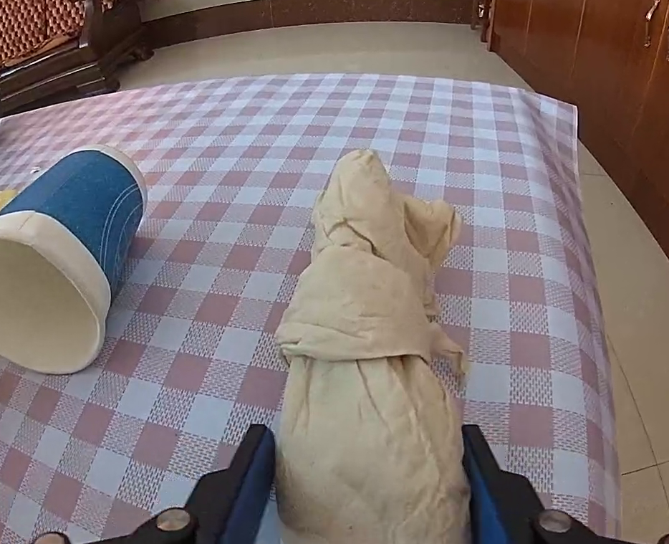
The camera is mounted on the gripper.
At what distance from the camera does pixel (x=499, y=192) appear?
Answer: 20.6 centimetres
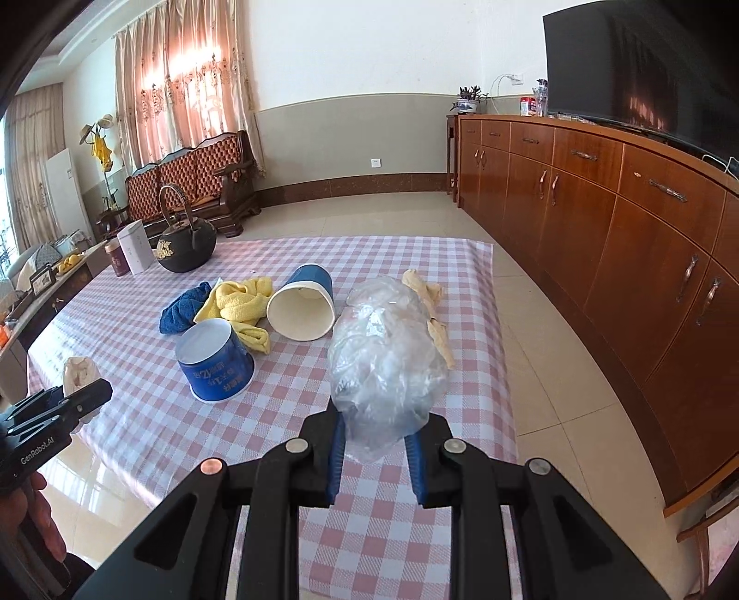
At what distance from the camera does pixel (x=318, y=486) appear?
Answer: 6.5 centimetres
